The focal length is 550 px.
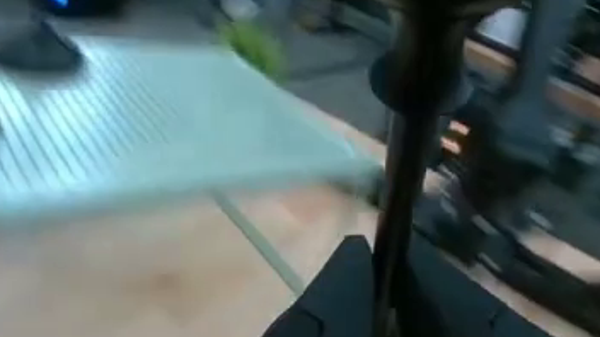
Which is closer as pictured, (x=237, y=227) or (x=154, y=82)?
(x=154, y=82)

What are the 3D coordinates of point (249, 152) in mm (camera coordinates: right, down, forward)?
(-37, -12, 422)

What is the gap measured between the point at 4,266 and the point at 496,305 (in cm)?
49.9

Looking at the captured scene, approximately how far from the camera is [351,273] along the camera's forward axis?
0.086 meters

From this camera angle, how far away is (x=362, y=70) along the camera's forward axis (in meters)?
3.576

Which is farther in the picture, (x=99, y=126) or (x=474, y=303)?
(x=99, y=126)

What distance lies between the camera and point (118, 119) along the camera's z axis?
1.367 ft

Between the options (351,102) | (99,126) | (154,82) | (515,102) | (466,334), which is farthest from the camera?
(351,102)

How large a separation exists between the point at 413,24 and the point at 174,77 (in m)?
0.450

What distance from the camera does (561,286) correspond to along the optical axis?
64.7 cm

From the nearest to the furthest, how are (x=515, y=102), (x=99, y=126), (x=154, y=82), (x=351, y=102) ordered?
1. (x=99, y=126)
2. (x=154, y=82)
3. (x=515, y=102)
4. (x=351, y=102)

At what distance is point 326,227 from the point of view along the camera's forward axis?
2.354ft

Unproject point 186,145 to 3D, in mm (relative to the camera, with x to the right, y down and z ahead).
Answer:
(-82, -17, 408)

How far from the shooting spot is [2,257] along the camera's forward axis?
492 millimetres

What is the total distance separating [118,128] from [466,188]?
38.3cm

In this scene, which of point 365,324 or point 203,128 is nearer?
point 365,324

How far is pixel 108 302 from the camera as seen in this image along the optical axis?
19.02 inches

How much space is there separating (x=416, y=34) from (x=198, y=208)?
1.990 ft

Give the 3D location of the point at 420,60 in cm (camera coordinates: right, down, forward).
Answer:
(1.6, -1.4, 7.3)

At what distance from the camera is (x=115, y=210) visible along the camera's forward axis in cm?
33.8

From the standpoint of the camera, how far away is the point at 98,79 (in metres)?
0.460

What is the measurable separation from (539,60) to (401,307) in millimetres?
545

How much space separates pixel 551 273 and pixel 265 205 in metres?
0.371
